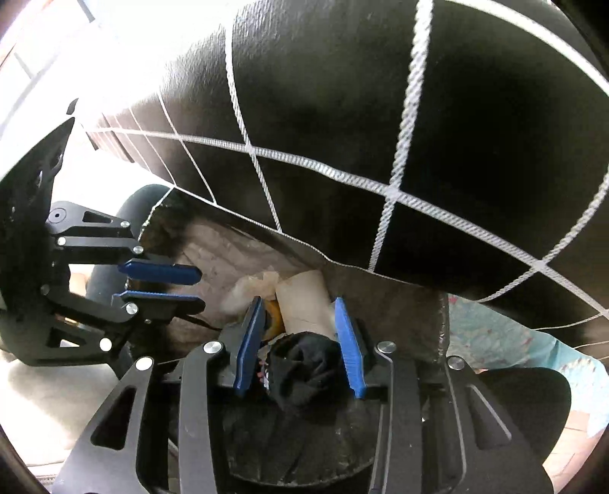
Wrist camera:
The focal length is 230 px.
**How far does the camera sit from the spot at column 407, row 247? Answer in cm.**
6.8 cm

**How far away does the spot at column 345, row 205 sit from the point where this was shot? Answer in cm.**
7.0 cm

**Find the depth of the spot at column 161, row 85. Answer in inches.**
2.5 in

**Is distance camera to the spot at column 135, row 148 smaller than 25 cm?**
Yes

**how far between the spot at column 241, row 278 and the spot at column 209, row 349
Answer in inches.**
7.1 in

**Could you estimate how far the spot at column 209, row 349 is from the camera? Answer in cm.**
7.3 cm

